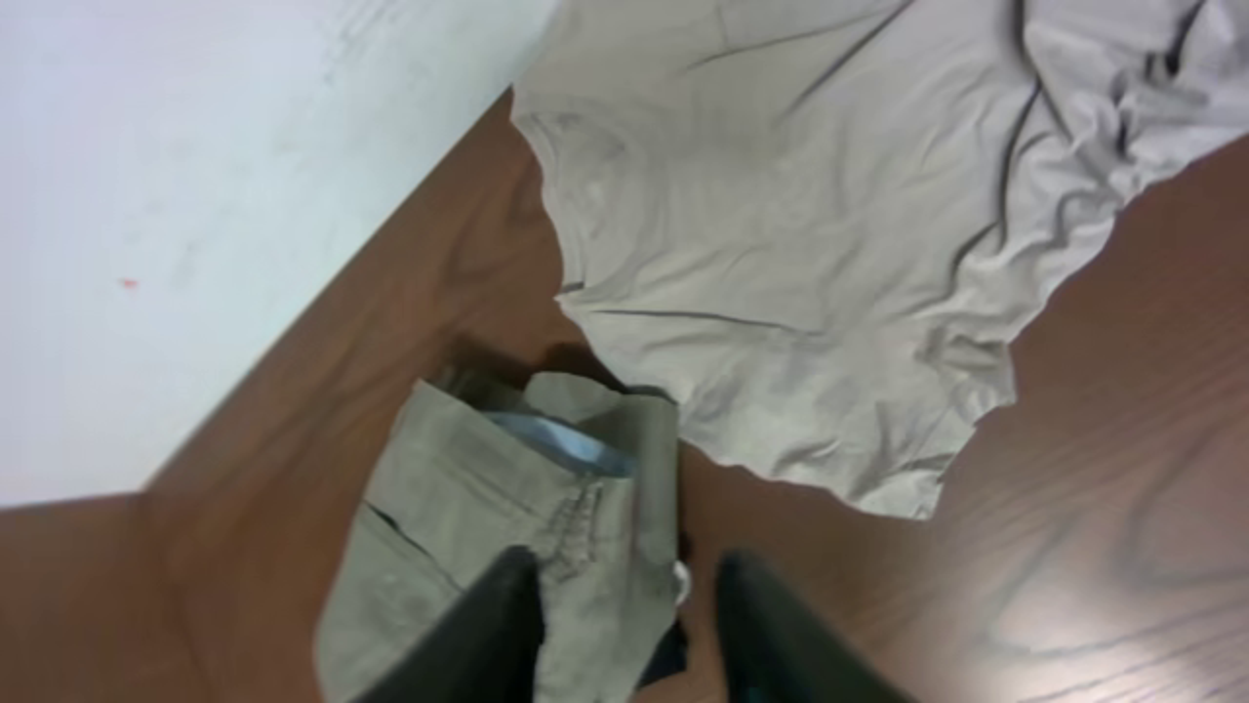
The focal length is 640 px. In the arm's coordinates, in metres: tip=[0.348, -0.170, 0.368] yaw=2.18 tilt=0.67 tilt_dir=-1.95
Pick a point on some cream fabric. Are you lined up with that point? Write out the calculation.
Cream fabric: pixel (844, 168)
Where the gripper would land, going straight down: (842, 449)
Gap right in the picture ≈ 0.006 m
Gap up in the picture ≈ 0.199 m
Picture right, in the arm's axes = (cos(yaw), sin(yaw)) = (cos(2.18), sin(2.18)) = (-0.572, 0.820)
Picture up, in the arm's axes = (-sin(yaw), cos(yaw)) = (-0.820, -0.572)
Move = gap right × picture right + gap up × picture up = 0.006 × (-0.572, 0.820) + 0.199 × (-0.820, -0.572) = (-0.167, -0.109) m
Goal = tip + move = (0.348, -0.170) + (-0.167, -0.109) = (0.181, -0.279) m
Length of the move = √((-0.167)² + (-0.109)²) = 0.199 m
Lined up (within 0.02 m)? 0.199 ≥ 0.02, so no
